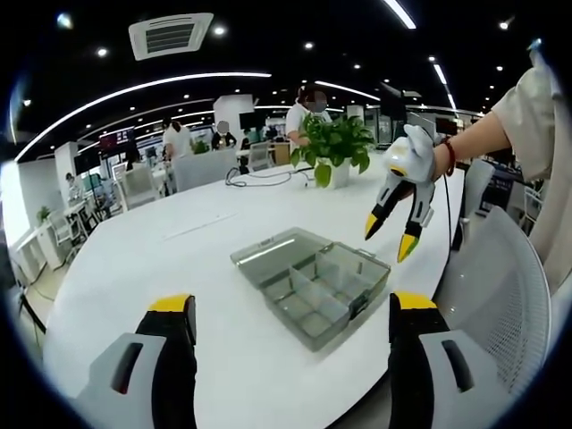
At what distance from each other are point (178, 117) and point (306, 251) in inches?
260.86

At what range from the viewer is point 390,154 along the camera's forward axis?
0.23 meters

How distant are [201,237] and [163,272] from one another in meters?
0.16

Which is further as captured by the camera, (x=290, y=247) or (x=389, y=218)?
(x=389, y=218)

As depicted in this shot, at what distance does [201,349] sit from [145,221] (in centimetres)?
67.5

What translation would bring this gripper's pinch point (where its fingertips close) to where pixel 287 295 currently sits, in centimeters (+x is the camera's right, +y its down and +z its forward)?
(-0.9, 6.9, 15.8)

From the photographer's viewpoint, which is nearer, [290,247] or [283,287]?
[283,287]

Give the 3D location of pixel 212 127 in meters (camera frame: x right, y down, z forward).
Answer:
(-2.531, -2.787, 5.265)

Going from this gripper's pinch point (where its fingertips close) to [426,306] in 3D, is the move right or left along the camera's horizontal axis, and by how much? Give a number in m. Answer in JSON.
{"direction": "right", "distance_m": 0.072}

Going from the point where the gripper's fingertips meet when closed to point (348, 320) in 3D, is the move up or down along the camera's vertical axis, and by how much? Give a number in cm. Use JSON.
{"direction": "down", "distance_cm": 7.3}

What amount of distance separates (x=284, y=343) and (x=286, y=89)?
6442 mm

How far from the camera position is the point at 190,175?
1081 mm

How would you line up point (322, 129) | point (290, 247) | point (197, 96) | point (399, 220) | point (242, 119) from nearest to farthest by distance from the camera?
point (290, 247) < point (399, 220) < point (322, 129) < point (242, 119) < point (197, 96)

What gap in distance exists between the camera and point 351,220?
0.49m

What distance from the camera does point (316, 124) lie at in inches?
28.02

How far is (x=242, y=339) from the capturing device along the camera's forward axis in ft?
0.67

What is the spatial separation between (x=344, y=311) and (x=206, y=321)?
0.20 metres

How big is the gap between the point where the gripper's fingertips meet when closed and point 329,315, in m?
0.14

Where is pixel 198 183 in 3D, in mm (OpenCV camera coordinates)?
(-601, -196, 1122)

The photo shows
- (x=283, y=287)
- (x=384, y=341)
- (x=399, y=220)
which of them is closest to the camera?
(x=384, y=341)

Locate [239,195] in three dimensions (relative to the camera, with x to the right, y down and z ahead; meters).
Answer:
(-0.223, -0.079, 0.792)

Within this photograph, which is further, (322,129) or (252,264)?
(322,129)

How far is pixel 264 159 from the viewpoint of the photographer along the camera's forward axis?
322.8 cm

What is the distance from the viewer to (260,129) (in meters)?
3.81

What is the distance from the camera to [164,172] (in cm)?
220.7

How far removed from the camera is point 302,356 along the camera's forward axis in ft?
0.58

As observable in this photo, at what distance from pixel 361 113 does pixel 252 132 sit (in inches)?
139.33
